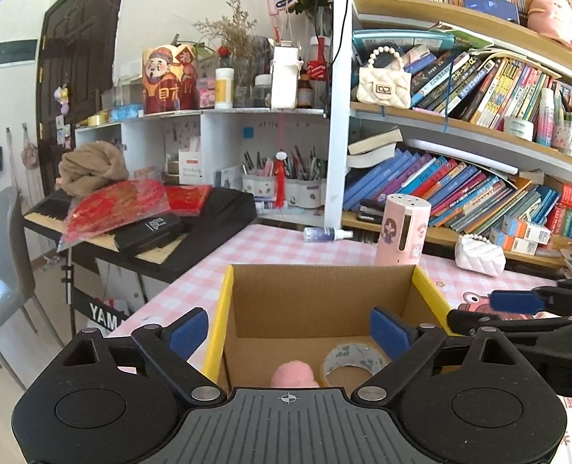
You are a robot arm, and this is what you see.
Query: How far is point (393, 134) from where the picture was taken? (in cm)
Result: approximately 63.1 centimetres
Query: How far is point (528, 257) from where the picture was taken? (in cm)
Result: approximately 53.9 centimetres
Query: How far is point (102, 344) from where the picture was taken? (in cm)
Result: approximately 7.3 centimetres
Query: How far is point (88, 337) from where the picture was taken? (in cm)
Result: approximately 7.5 centimetres
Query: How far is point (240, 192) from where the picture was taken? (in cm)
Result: approximately 77.9 centimetres
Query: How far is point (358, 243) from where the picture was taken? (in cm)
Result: approximately 65.8 centimetres
